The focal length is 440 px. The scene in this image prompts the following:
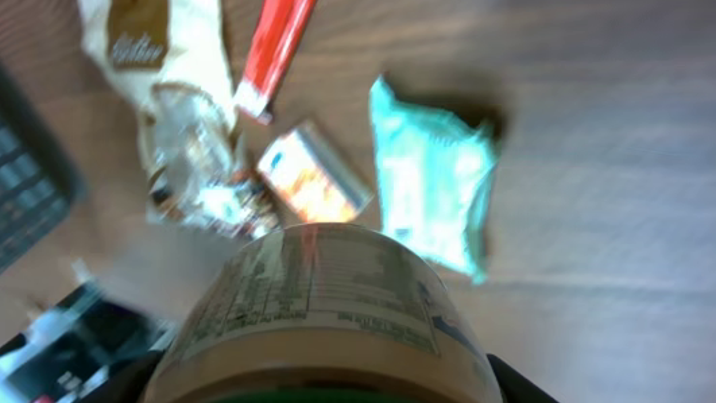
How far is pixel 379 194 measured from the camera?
1.053ft

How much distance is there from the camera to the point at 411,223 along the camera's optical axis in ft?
0.933

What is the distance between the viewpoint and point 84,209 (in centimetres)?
64.0

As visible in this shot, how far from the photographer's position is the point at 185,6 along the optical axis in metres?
0.292

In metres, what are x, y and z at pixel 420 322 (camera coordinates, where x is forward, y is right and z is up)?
(0.077, 0.011, -0.021)

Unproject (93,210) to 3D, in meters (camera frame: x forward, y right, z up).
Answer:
(0.624, -0.396, -0.014)

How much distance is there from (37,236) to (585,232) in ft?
1.941

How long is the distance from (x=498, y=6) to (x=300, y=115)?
15.0 centimetres

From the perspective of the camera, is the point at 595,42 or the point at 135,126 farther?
the point at 135,126

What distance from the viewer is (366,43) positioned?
0.255 metres

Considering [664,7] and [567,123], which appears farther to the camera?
[567,123]

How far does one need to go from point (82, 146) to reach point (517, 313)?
51.5 centimetres

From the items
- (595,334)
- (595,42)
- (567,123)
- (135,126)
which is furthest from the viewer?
(135,126)

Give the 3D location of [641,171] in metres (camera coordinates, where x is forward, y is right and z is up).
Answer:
(0.225, 0.139, 0.014)

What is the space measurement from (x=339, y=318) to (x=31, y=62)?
55.5 centimetres

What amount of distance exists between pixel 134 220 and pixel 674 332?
1.893 ft

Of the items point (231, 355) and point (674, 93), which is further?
point (674, 93)

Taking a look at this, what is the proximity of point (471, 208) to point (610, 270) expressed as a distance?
9.0 cm

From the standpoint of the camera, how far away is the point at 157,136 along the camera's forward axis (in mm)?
392

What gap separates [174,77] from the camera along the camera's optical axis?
12.32 inches

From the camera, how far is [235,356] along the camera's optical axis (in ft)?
0.214

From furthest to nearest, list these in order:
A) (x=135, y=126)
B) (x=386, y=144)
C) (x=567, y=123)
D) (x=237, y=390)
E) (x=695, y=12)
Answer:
(x=135, y=126) > (x=386, y=144) > (x=567, y=123) > (x=695, y=12) > (x=237, y=390)

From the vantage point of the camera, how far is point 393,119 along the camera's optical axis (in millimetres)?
247
